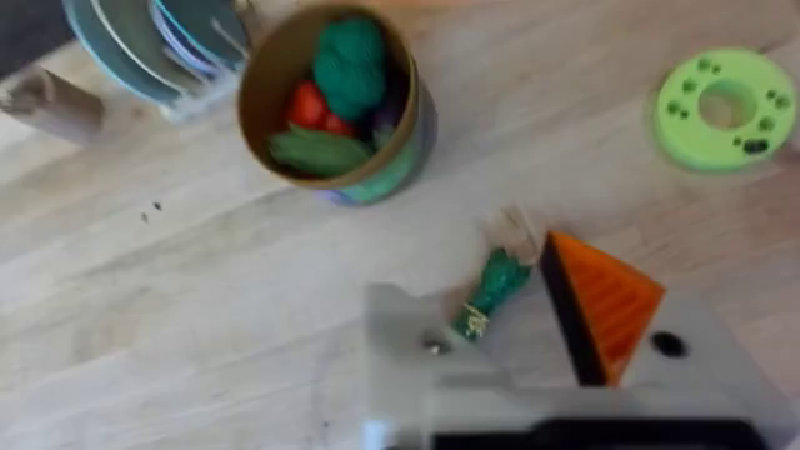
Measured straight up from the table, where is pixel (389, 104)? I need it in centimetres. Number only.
6.8
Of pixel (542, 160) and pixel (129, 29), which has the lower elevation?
pixel (542, 160)
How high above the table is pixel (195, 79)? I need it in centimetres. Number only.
3.6
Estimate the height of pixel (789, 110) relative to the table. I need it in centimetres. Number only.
2.0
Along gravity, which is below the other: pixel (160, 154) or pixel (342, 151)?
pixel (160, 154)
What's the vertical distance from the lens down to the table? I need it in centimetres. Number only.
38.4
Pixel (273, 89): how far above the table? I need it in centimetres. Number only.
7.1
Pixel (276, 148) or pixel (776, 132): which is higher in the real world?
pixel (276, 148)
